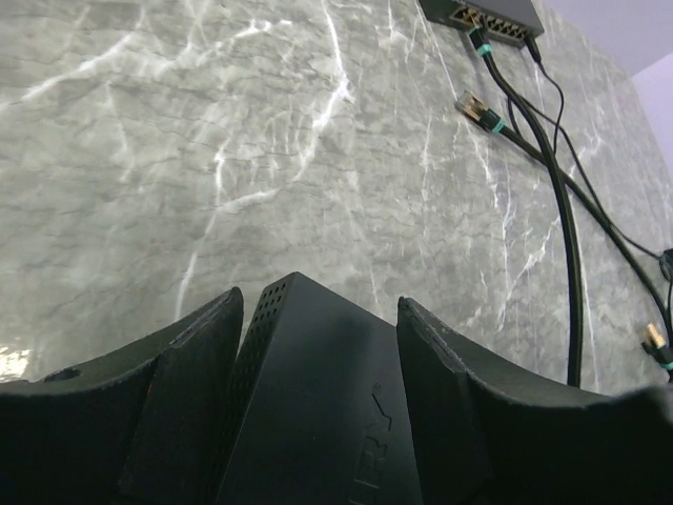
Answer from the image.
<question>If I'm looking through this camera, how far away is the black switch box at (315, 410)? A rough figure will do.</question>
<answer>13 cm</answer>
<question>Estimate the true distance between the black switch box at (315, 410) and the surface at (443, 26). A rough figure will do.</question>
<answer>32 cm</answer>
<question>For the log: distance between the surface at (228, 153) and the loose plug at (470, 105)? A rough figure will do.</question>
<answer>20 cm</answer>
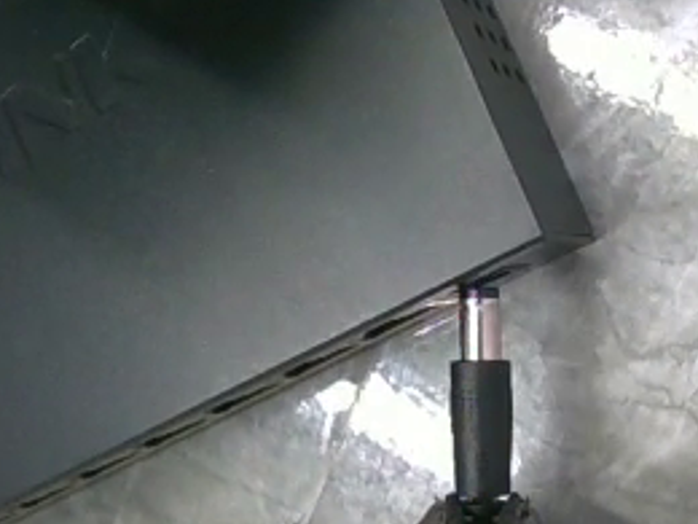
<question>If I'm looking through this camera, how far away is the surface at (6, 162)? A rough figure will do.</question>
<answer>17 cm</answer>
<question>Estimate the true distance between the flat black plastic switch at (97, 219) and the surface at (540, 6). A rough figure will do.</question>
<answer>7 cm</answer>
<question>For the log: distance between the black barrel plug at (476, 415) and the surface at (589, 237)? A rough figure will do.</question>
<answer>3 cm</answer>
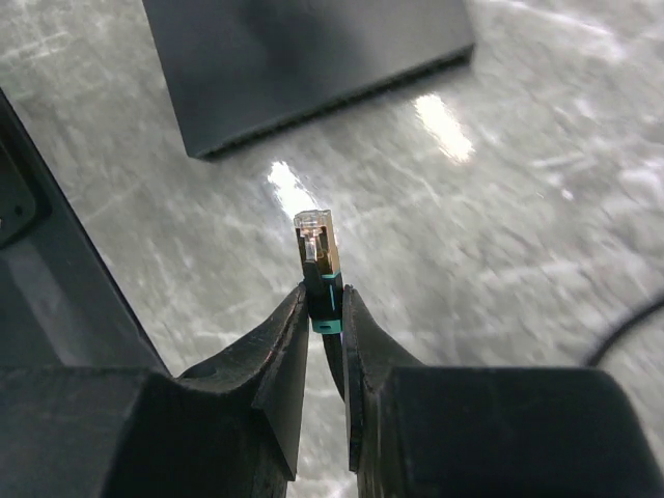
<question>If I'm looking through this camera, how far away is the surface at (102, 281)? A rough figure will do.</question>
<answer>27 cm</answer>
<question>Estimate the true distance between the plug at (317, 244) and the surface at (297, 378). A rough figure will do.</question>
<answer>5 cm</answer>
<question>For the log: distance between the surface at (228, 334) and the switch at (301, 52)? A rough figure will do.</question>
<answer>17 cm</answer>
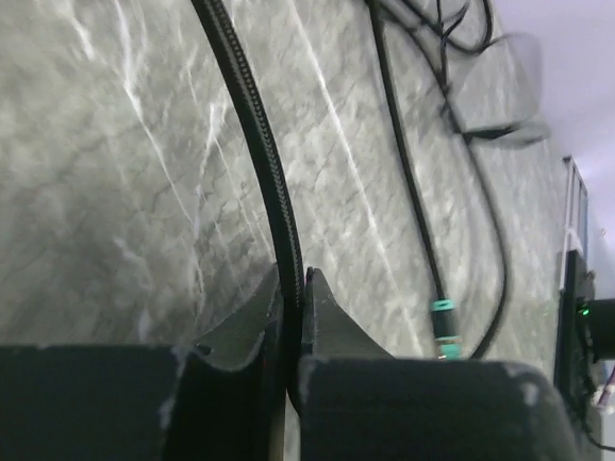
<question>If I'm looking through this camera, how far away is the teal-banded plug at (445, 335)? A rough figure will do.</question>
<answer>24 cm</answer>
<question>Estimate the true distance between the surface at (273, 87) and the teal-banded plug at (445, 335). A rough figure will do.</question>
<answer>17 cm</answer>
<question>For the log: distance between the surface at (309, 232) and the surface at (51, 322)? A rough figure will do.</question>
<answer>11 cm</answer>
